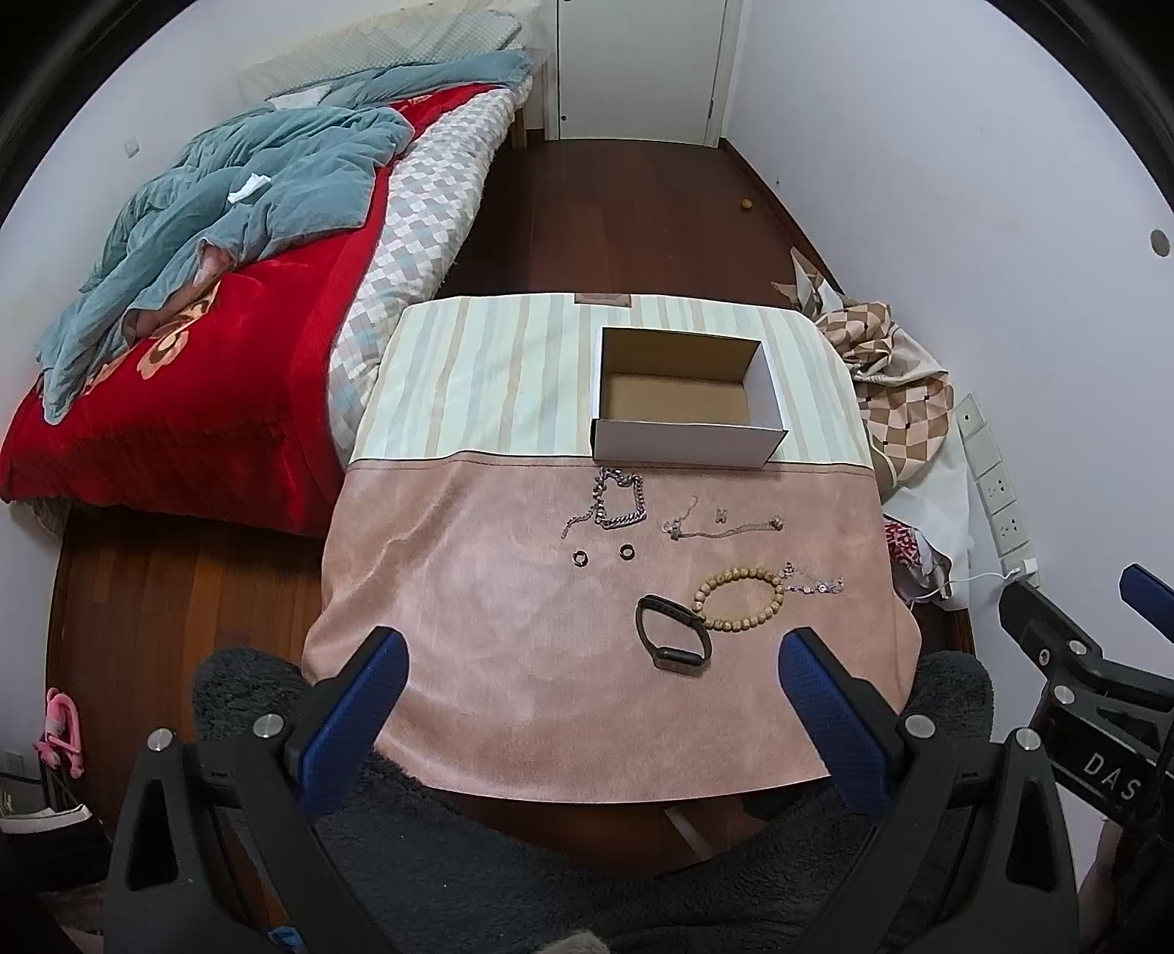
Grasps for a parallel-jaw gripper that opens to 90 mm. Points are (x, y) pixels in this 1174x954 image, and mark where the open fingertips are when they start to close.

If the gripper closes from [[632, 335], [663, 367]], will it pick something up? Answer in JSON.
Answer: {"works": true}

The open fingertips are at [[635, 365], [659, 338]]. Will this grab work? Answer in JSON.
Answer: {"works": false, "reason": "off_balance"}

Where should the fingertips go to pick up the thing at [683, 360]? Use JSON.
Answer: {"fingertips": [[738, 389], [782, 390]]}

